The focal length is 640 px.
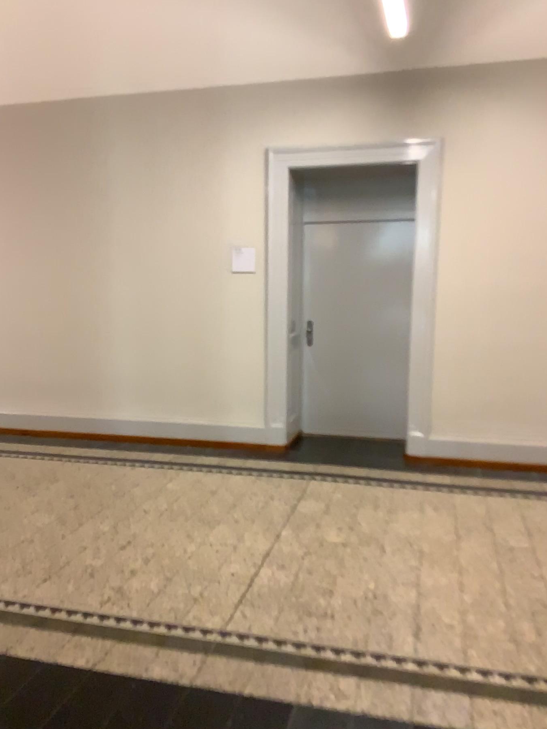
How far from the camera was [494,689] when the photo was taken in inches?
94.5

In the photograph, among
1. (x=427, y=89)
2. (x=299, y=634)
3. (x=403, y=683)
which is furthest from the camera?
(x=427, y=89)

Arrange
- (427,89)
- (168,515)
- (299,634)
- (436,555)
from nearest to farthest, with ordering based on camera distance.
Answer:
1. (299,634)
2. (436,555)
3. (168,515)
4. (427,89)

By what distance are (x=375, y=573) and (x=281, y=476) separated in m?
1.71

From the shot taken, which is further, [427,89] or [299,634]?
[427,89]

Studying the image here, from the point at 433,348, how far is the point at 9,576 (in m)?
3.34

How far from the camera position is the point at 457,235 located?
16.1ft

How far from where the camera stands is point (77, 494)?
443 cm

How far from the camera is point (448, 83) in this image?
4.91 meters

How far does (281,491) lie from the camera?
4.56 metres

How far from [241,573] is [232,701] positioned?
0.99 metres

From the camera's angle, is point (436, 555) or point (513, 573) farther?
point (436, 555)

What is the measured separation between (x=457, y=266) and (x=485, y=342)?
2.03 ft

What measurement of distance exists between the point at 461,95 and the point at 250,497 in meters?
3.36

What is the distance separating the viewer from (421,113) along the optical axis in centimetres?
495

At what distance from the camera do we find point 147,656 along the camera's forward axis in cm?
258

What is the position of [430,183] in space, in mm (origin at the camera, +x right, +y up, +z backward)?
(1194, 1373, -4901)

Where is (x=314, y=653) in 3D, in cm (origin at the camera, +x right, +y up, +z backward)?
(17, -117, -262)

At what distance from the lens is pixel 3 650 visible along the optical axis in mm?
2612

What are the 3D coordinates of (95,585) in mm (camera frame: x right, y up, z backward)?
(-874, -1087, -3148)

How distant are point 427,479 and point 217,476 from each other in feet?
5.20

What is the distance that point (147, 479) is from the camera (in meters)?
4.80
